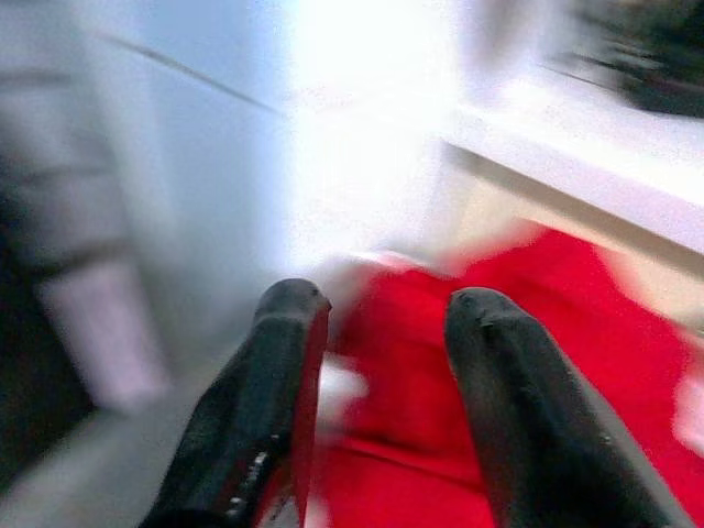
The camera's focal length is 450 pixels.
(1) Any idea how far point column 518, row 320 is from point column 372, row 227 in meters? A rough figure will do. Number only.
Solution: 0.30
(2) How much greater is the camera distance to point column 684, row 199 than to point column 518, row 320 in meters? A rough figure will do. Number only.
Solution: 0.24
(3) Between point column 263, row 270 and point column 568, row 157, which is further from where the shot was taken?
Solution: point column 568, row 157
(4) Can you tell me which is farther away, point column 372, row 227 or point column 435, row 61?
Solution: point column 372, row 227
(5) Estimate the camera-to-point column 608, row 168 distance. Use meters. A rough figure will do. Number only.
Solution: 0.34
